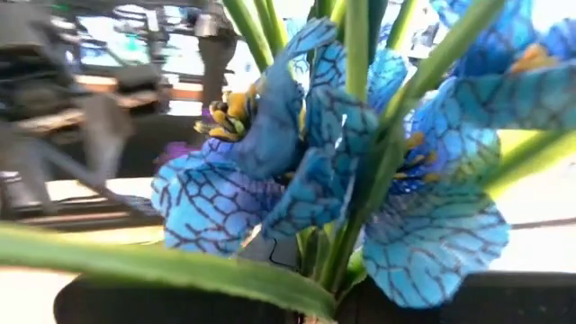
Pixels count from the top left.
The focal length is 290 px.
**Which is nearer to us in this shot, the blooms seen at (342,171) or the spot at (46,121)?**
blooms seen at (342,171)

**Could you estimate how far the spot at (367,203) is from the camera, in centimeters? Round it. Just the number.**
7

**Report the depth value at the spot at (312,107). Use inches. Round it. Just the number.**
3

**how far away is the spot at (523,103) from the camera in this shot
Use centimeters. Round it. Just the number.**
6

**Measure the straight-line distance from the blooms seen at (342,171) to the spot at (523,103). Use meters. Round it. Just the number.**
0.04

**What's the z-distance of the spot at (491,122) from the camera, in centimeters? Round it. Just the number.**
7

